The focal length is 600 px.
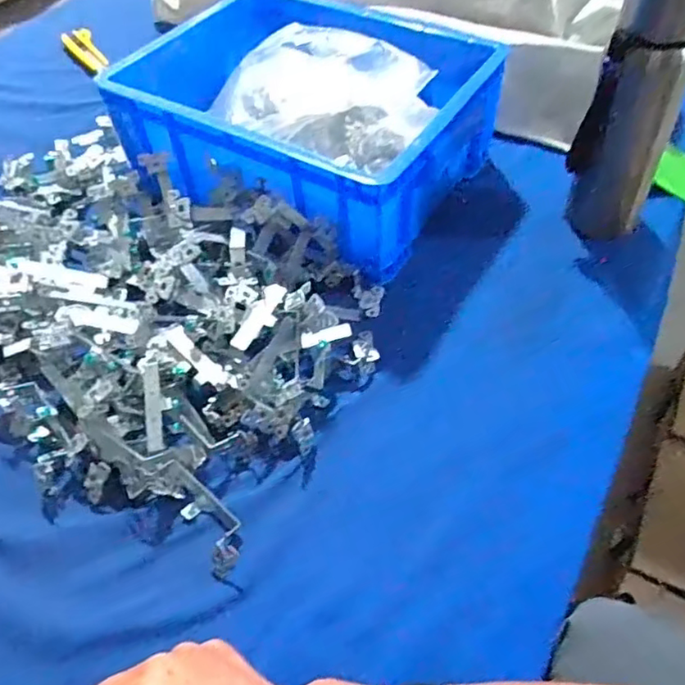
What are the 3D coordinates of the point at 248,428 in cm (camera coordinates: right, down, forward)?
(-7.3, 6.7, 47.2)

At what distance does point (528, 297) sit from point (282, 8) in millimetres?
447

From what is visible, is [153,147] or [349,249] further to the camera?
[153,147]

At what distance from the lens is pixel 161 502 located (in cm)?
46.2

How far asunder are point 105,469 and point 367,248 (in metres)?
0.29

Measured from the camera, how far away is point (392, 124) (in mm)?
598

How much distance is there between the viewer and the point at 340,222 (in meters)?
0.54

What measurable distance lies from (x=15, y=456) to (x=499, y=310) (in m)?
0.46

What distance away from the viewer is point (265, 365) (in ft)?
1.60

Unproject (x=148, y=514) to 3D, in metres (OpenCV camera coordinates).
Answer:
(-0.147, 0.131, 0.461)

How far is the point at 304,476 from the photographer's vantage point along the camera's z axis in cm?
47.8

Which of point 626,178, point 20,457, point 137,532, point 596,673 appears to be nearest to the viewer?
point 596,673

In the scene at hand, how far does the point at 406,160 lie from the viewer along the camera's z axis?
0.51m

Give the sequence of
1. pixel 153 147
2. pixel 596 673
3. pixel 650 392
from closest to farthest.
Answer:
pixel 596 673 → pixel 153 147 → pixel 650 392

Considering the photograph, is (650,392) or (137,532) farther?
(650,392)

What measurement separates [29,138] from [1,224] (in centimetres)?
31.0

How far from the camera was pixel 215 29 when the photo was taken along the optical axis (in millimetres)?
723

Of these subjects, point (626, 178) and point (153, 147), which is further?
point (153, 147)

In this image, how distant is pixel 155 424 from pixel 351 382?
0.16 metres

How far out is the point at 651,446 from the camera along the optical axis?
1.14 m

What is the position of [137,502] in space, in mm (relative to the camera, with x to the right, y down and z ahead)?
(-157, 123, 465)

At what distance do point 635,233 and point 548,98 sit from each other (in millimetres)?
184

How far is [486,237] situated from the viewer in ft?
2.02
